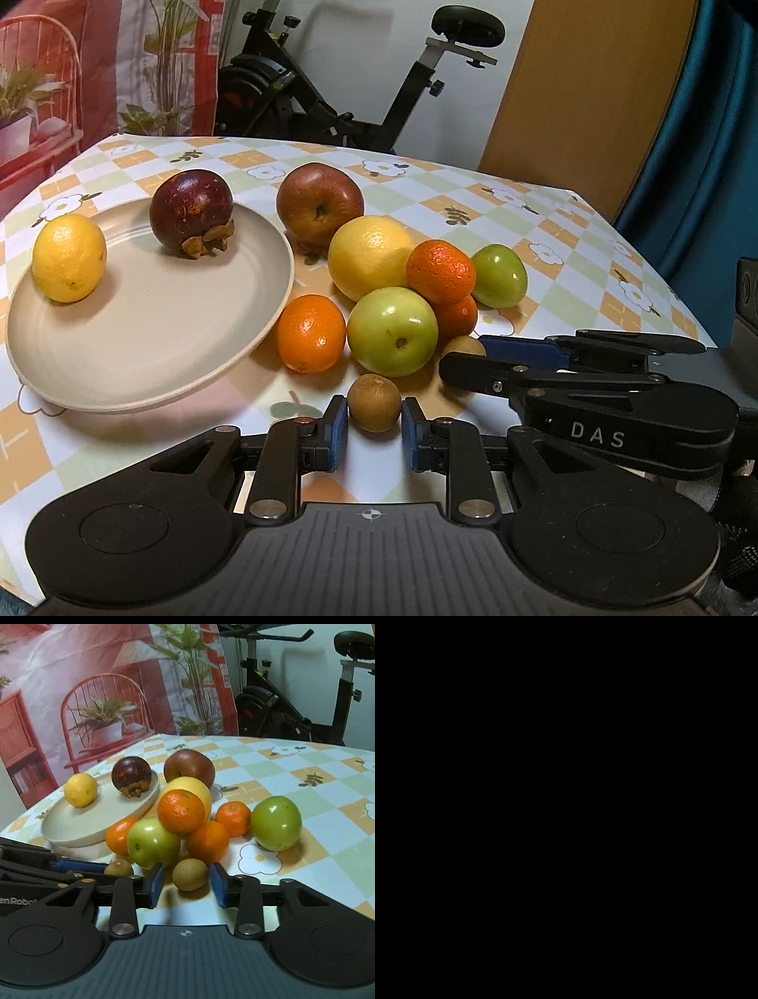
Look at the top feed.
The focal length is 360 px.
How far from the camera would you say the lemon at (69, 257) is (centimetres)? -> I'd say 14.6 cm.
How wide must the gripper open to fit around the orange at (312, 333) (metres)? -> It measures about 0.035 m.
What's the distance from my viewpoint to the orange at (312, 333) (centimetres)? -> Roughly 16.7 cm.
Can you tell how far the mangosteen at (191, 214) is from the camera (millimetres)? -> Somewhere near 195 mm.
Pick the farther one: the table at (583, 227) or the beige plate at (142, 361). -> The table.
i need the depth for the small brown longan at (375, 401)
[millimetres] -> Approximately 147 mm.
